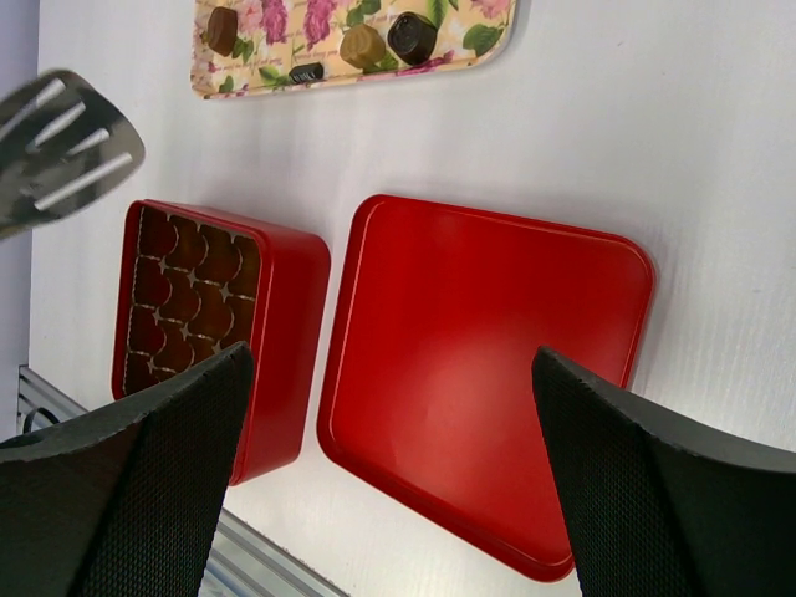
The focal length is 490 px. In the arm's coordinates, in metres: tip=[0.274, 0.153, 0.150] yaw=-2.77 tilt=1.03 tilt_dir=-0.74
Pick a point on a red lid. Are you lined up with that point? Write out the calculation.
Red lid: pixel (454, 292)
Going straight down, the gripper lands at: (545, 334)
Gap right in the picture ≈ -0.055 m
Gap up in the picture ≈ 0.022 m
Picture right, in the arm's axes = (cos(yaw), sin(yaw)) = (cos(-2.77), sin(-2.77)) = (-0.932, -0.363)
Picture up, in the arm's axes = (-sin(yaw), cos(yaw)) = (0.363, -0.932)
Move = gap right · picture right + gap up · picture up = -0.055 · (-0.932, -0.363) + 0.022 · (0.363, -0.932) = (0.059, -0.001) m
Target = tip + move = (0.274, 0.153) + (0.059, -0.001) = (0.333, 0.152) m
Length of the move = √(0.059² + (-0.001)²) = 0.059 m
Lined up (within 0.02 m)? 0.059 ≥ 0.02, so no
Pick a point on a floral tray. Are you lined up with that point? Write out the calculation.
Floral tray: pixel (282, 34)
Going straight down, the gripper lands at: (545, 334)
Gap right in the picture ≈ -0.197 m
Gap up in the picture ≈ 0.218 m
Picture right, in the arm's axes = (cos(yaw), sin(yaw)) = (cos(-2.77), sin(-2.77)) = (-0.932, -0.363)
Picture up, in the arm's axes = (-sin(yaw), cos(yaw)) = (0.363, -0.932)
Move = gap right · picture right + gap up · picture up = -0.197 · (-0.932, -0.363) + 0.218 · (0.363, -0.932) = (0.263, -0.132) m
Target = tip + move = (0.274, 0.153) + (0.263, -0.132) = (0.537, 0.021) m
Length of the move = √(0.263² + (-0.132)²) = 0.294 m
Lined up (within 0.02 m)? 0.294 ≥ 0.02, so no
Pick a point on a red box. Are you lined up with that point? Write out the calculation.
Red box: pixel (214, 279)
Going straight down, the gripper lands at: (545, 334)
Gap right in the picture ≈ -0.231 m
Gap up in the picture ≈ 0.032 m
Picture right, in the arm's axes = (cos(yaw), sin(yaw)) = (cos(-2.77), sin(-2.77)) = (-0.932, -0.363)
Picture up, in the arm's axes = (-sin(yaw), cos(yaw)) = (0.363, -0.932)
Move = gap right · picture right + gap up · picture up = -0.231 · (-0.932, -0.363) + 0.032 · (0.363, -0.932) = (0.227, 0.054) m
Target = tip + move = (0.274, 0.153) + (0.227, 0.054) = (0.501, 0.207) m
Length of the move = √(0.227² + 0.054²) = 0.233 m
Lined up (within 0.02 m)? 0.233 ≥ 0.02, so no
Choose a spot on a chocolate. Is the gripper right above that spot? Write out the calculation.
Chocolate: pixel (413, 34)
Going straight down, the gripper lands at: (545, 334)
Gap right in the picture ≈ -0.072 m
Gap up in the picture ≈ 0.174 m
Picture right, in the arm's axes = (cos(yaw), sin(yaw)) = (cos(-2.77), sin(-2.77)) = (-0.932, -0.363)
Picture up, in the arm's axes = (-sin(yaw), cos(yaw)) = (0.363, -0.932)
Move = gap right · picture right + gap up · picture up = -0.072 · (-0.932, -0.363) + 0.174 · (0.363, -0.932) = (0.130, -0.136) m
Target = tip + move = (0.274, 0.153) + (0.130, -0.136) = (0.404, 0.017) m
Length of the move = √(0.130² + (-0.136)²) = 0.188 m
Lined up (within 0.02 m)? 0.188 ≥ 0.02, so no
